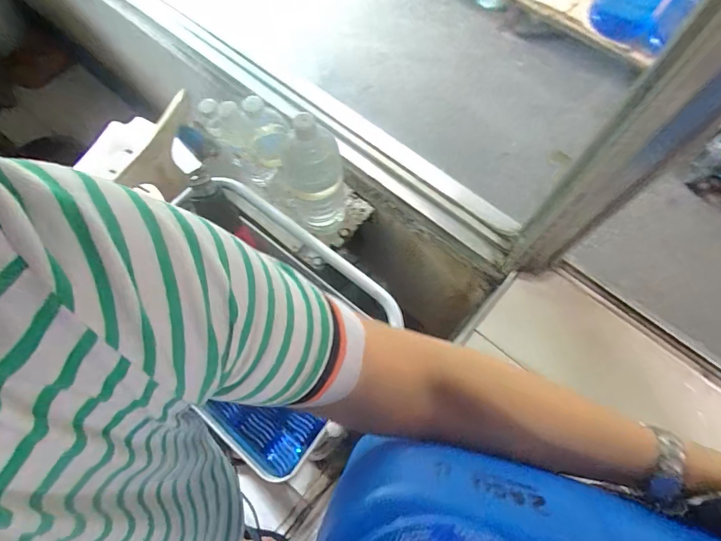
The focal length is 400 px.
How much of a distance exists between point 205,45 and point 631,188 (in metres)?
0.933

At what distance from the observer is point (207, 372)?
0.594 ft

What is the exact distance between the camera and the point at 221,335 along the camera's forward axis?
0.580ft

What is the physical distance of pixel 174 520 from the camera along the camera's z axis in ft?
0.730

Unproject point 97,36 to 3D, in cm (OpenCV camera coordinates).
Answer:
(-84.5, -75.2, 128.9)

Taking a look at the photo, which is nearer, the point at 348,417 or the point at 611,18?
the point at 348,417

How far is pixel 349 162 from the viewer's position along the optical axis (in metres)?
0.808

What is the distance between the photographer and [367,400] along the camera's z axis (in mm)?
286

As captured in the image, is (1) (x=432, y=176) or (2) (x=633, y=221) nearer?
(1) (x=432, y=176)

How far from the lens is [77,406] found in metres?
0.154

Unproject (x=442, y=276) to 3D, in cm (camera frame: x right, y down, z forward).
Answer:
(17.3, 1.4, 84.3)

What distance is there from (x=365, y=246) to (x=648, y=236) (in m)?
1.642

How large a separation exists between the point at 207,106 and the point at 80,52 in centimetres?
177.2

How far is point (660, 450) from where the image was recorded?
26.9 centimetres

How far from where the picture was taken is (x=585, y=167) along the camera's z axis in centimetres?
44.7

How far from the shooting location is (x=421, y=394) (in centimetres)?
28.7

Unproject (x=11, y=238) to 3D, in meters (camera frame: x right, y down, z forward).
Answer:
(-0.112, -0.010, 0.128)

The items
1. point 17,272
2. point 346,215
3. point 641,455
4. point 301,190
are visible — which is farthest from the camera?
point 346,215

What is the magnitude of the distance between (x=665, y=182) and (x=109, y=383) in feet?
7.463

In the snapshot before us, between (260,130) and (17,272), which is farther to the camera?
(260,130)

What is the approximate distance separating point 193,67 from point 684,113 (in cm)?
100.0

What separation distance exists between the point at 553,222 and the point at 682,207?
180.9 cm

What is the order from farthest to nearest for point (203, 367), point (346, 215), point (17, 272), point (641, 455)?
point (346, 215), point (641, 455), point (203, 367), point (17, 272)
